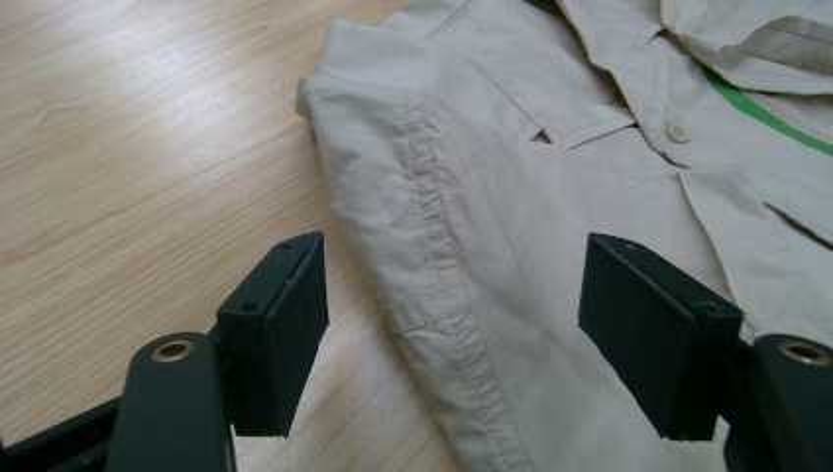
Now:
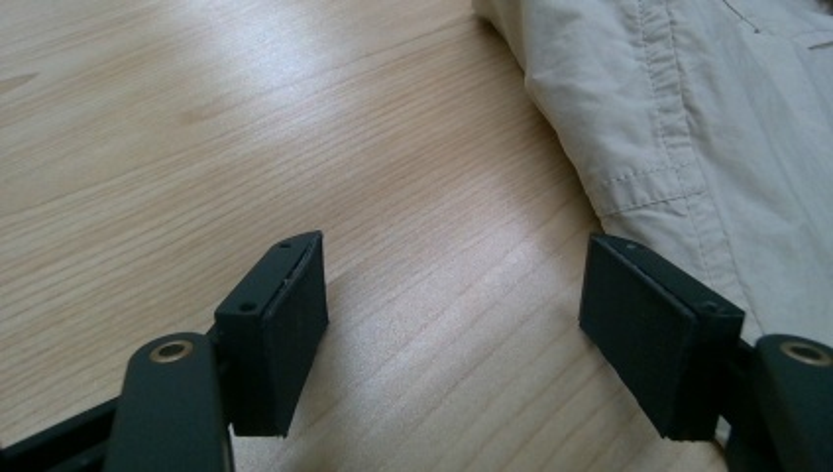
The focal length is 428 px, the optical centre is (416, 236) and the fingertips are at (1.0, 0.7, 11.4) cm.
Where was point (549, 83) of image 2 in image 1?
[341, 214]
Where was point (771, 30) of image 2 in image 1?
[555, 128]
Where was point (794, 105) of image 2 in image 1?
[560, 205]
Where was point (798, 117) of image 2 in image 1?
[563, 215]
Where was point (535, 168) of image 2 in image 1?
[353, 277]
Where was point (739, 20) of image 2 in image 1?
[525, 124]
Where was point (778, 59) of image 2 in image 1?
[549, 165]
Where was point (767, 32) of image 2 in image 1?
[551, 131]
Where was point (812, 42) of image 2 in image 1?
[582, 138]
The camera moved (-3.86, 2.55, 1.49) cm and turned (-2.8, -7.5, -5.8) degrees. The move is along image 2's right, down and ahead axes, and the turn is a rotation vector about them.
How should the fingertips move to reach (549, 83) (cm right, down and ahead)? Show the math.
In image 1: (341, 214)
Lens distortion: small
Without the rotation = (341, 214) rotated by (2.8, 7.5, 5.8) degrees = (401, 189)
Shift in x = 401 - 549 = -148 px
Pixels from centre = 401 - 416 = -15 px
Depth = (focal length · move right - pixels from centre · move ahead) / shift = (428 · (-3.86) - (-15) · 1.49) / (-148) = (-1652.08 - (-22.35)) / (-148) = -1629.73 / (-148) = 11.0 cm
Right of the camera = (x - centre x) · depth / focal length = (549 - 416) · 11.0 / 428 = 3.4 cm
Down from the camera = (y - centre y) · depth / focal length = (83 - 236) · 11.0 / 428 = -3.9 cm
From the fingertips = (right, down, depth) - fingertips = (3.4, -3.9, 11.0) - (1.0, 0.7, 11.4) = (2.4, -4.6, -0.4) cm
Between the fingers? no
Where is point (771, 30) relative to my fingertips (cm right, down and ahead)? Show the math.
In image 1: (555, 128)
Lens distortion: small
Without the rotation = (555, 128) rotated by (2.8, 7.5, 5.8) degrees = (635, 117)
Shift in x = 635 - 771 = -136 px
Pixels from centre = 635 - 416 = 219 px
Depth = (focal length · move right - pixels from centre · move ahead) / shift = (428 · (-3.86) - 219 · 1.49) / (-136) = (-1652.08 - 326.31) / (-136) = -1978.39 / (-136) = 14.5 cm
Right of the camera = (x - centre x) · depth / focal length = (771 - 416) · 14.5 / 428 = 12.0 cm
Down from the camera = (y - centre y) · depth / focal length = (30 - 236) · 14.5 / 428 = -7.0 cm
From the fingertips = (right, down, depth) - fingertips = (12.0, -7.0, 14.5) - (1.0, 0.7, 11.4) = (11.0, -7.7, 3.1) cm
Between the fingers? no
